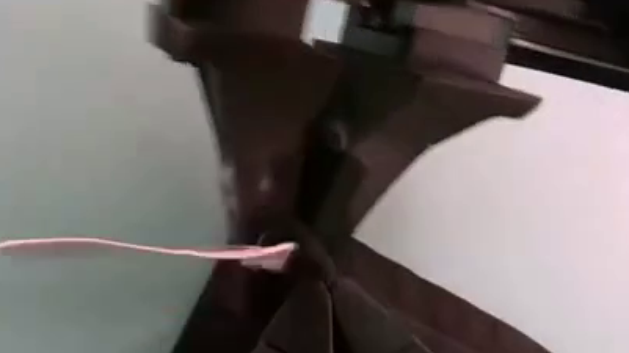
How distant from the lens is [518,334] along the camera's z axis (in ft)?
0.661

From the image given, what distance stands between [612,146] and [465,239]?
14.8cm

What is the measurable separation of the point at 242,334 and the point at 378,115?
7.7cm

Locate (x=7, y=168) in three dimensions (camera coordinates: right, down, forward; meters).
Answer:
(-0.090, -0.002, 0.141)

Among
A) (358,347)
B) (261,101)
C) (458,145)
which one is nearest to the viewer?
(358,347)

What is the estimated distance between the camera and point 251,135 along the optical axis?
0.108m

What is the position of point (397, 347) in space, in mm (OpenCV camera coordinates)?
(12, 24, 72)

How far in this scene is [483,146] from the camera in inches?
9.91

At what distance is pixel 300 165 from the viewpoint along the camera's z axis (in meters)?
0.119

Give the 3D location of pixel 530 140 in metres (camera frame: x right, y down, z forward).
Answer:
(0.110, -0.018, 0.273)

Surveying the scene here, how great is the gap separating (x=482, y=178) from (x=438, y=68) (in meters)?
0.144

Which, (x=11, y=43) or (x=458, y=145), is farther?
(x=458, y=145)

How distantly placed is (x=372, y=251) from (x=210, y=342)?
72 mm

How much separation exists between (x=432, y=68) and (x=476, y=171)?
14.4 centimetres

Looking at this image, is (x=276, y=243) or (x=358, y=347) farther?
(x=276, y=243)

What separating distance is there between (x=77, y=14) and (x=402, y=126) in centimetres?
13.3

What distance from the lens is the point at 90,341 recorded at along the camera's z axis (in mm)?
128

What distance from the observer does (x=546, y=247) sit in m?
0.236

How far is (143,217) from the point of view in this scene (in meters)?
0.153

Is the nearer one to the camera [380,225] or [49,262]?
[49,262]

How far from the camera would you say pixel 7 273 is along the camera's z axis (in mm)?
127

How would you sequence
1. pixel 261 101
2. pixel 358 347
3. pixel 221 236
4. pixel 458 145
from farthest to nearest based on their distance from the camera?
pixel 458 145, pixel 221 236, pixel 261 101, pixel 358 347

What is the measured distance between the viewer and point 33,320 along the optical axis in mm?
124
